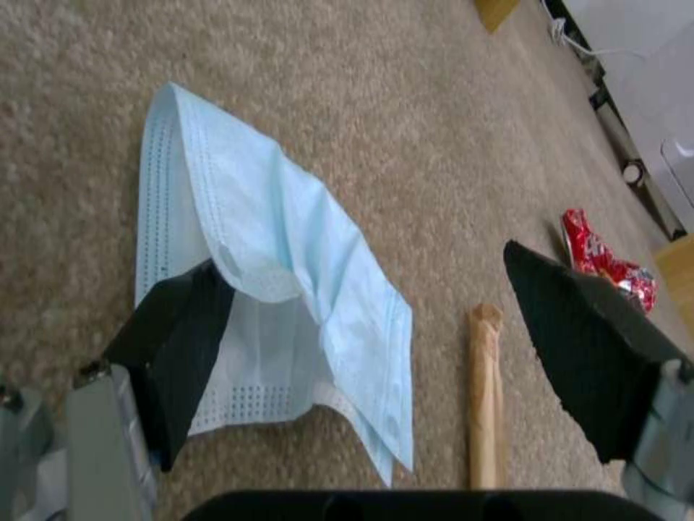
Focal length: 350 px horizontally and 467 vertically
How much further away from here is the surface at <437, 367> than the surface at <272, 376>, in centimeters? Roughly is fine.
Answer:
Looks like 8 centimeters.
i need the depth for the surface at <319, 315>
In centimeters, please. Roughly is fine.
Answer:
12 centimeters from the camera.
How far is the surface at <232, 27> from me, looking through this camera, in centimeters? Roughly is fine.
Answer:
19 centimeters, roughly.
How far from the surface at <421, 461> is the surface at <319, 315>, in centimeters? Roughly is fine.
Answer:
It comes to 9 centimeters.
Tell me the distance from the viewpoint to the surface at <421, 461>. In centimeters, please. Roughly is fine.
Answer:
17 centimeters.
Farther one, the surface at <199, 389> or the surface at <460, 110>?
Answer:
The surface at <460, 110> is the more distant one.
